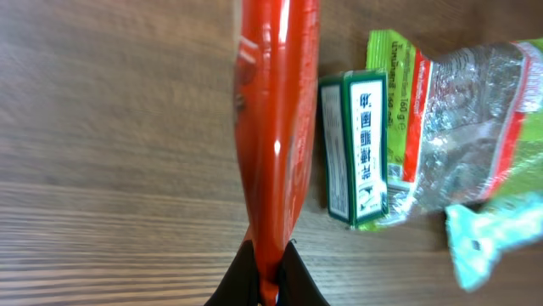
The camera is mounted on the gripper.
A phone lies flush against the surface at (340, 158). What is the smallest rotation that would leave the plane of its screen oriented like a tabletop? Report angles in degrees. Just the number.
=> 77
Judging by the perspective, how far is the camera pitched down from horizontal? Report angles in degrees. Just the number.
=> 65
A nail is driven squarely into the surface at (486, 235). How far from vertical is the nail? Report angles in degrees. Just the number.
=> 11
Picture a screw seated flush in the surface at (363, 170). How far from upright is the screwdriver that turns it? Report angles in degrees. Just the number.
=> 2
